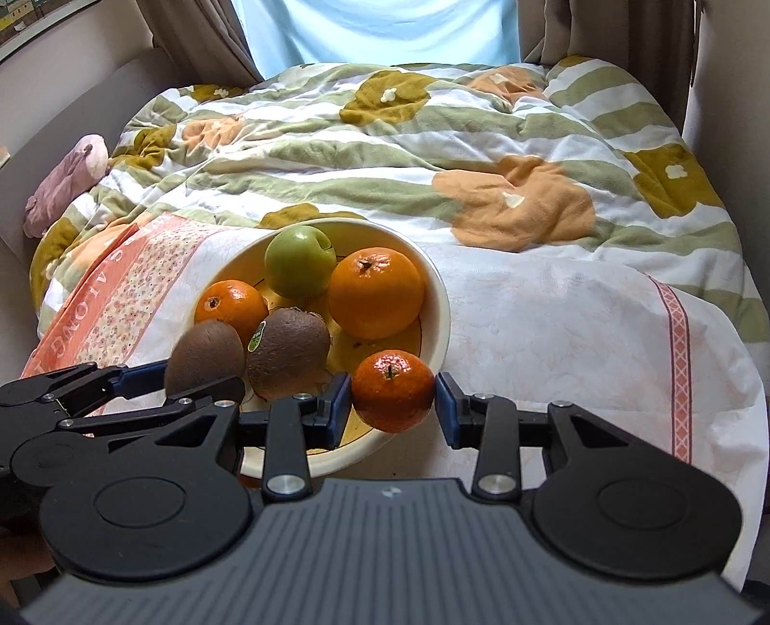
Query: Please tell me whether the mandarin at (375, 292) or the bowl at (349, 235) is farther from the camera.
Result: The bowl
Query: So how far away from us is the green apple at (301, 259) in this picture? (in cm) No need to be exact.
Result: 24 centimeters
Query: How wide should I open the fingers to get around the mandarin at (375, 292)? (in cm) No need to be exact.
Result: 6 centimeters
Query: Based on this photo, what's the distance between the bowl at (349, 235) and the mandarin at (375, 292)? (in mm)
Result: 85 millimeters
